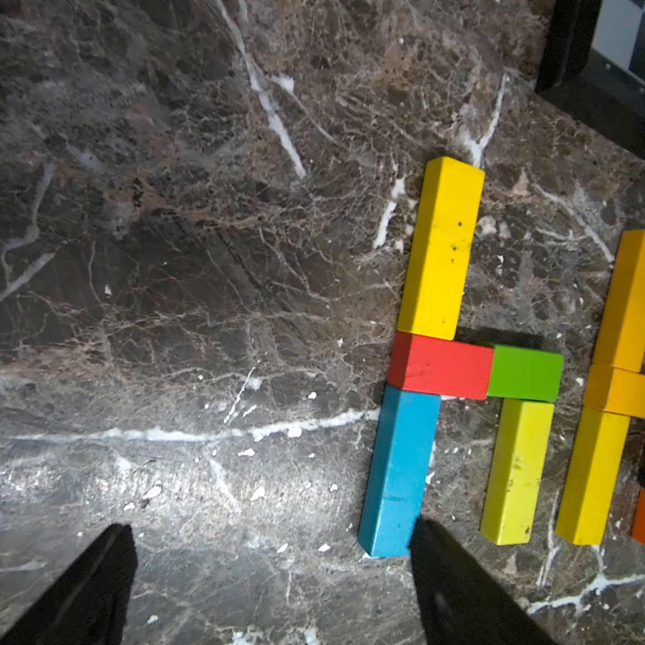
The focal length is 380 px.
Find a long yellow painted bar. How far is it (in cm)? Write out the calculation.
Location: (601, 428)
Opposite edges: (576, 544), (606, 413)
Span in pixels = √((606 - 576)² + (544 - 413)²) = 134 px
Real span ≈ 9.0 cm
Distance = focal length × real span / span in pixels = 380 × 9.0 / 134 = 25.5 cm
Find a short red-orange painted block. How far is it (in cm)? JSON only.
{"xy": [434, 366], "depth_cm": 20.9}
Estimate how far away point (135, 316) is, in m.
0.173
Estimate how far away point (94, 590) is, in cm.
7.5
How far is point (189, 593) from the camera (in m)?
0.194
